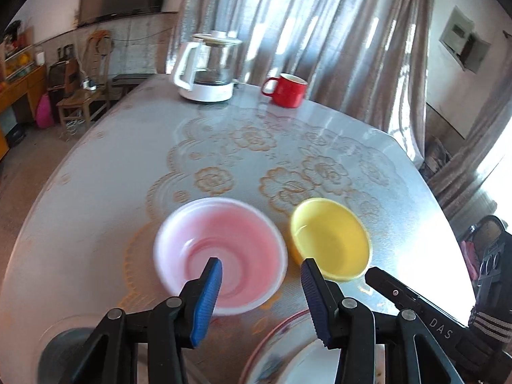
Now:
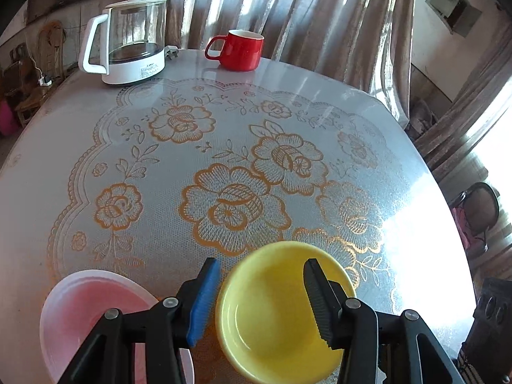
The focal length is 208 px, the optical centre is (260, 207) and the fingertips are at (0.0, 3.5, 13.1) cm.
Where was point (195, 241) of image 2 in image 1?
[271, 208]
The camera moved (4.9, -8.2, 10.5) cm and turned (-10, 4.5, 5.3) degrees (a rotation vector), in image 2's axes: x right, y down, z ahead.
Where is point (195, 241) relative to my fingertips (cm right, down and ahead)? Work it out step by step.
In image 1: (271, 208)
Lens distortion: small
Without the rotation = (271, 208) rotated by (10, -4.5, -5.3) degrees = (253, 171)
Shift in y = 171 − 241 = -70 px
Pixels from centre = 171 − 207 = -36 px
Depth = (focal length × move down − pixels from centre × move ahead) ÷ shift = (208 × (-8.2) − (-36) × 10.5) ÷ (-70) = (-1705.6 − (-378)) ÷ (-70) = -1327.6 ÷ (-70) = 19.0 cm
Right of the camera ≈ -6.2 cm
Down from the camera ≈ 3.2 cm
Offset = (right, down, depth) − fingertips = (-6.2, 3.2, 19.0) − (0.0, 3.5, 13.1) = (-6.2, -0.3, 5.9) cm
Between the fingers? no
